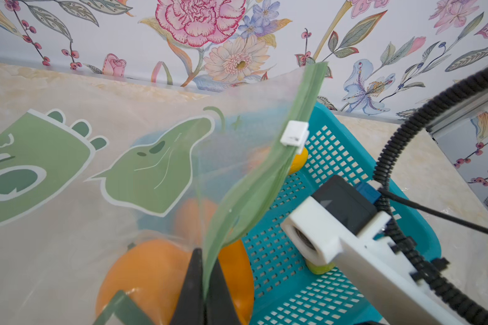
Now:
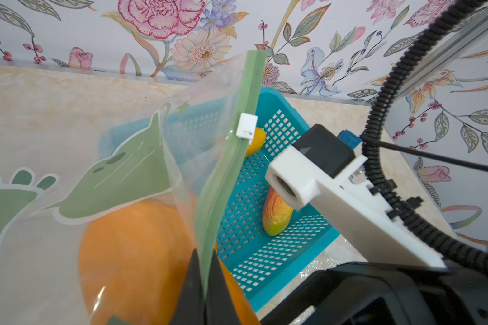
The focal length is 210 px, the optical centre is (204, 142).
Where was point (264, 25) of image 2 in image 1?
[307, 34]
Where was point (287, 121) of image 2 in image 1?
[335, 139]
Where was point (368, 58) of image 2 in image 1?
[426, 73]
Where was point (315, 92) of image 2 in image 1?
[358, 110]
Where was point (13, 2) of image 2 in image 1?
[56, 8]
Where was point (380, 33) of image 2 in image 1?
[443, 44]
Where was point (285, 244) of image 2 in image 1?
[336, 291]
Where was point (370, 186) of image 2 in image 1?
moved
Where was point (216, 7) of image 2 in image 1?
[257, 14]
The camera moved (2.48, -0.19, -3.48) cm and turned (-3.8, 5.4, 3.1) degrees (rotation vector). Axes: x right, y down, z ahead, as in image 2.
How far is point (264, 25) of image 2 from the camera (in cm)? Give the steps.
Same point in image 1: (307, 34)
Lens distortion: small, but non-square pixels can throw off triangulation
Depth ≈ 45.5 cm
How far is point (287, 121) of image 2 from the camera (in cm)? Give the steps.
Same point in image 1: (335, 139)
Lens distortion: small
With the camera's turn undone = (335, 139) rotated by (3.8, -5.4, -3.1) degrees = (309, 119)
Shift in x = 309 − 287 = 22 px
Pixels from centre = 309 − 204 = 105 px
Depth = (focal length × move right − pixels from centre × move ahead) ÷ shift = (210 × 2.48 − 105 × (-3.48)) ÷ 22 = (520.8 − (-365.4)) ÷ 22 = 886.2 ÷ 22 = 40.3 cm
